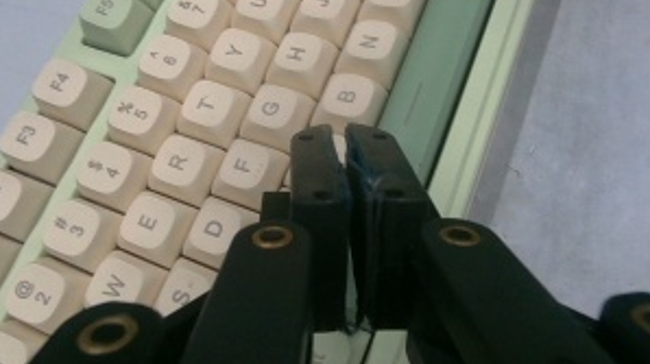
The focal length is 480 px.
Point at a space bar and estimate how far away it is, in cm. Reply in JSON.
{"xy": [437, 62], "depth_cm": 13.1}
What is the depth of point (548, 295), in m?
0.064
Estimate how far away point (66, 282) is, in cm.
12.4
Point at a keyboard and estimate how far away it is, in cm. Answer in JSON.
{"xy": [247, 38], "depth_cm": 14.2}
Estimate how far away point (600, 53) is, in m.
0.153
